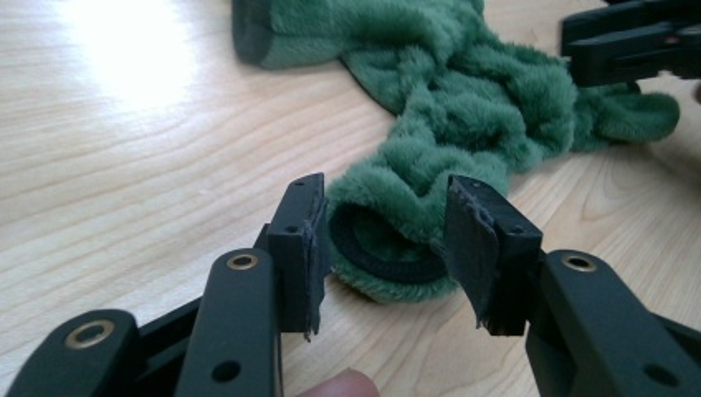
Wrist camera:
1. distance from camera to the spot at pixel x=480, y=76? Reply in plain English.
The z-distance from the camera to the spot at pixel x=480, y=76 is 19.2 centimetres.
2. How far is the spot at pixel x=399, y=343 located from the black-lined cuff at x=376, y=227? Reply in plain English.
Taking depth into account, the spot at pixel x=399, y=343 and the black-lined cuff at x=376, y=227 are 3.8 centimetres apart.
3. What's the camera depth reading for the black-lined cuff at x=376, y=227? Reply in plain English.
The distance from the camera to the black-lined cuff at x=376, y=227 comes out to 11.8 centimetres.
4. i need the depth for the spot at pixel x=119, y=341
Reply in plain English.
Looking through the camera, the spot at pixel x=119, y=341 is about 5.3 centimetres away.
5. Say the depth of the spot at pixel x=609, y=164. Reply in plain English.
As far as I can tell, the spot at pixel x=609, y=164 is 21.4 centimetres from the camera.
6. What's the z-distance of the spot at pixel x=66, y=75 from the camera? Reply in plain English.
The camera depth at the spot at pixel x=66, y=75 is 14.0 centimetres.
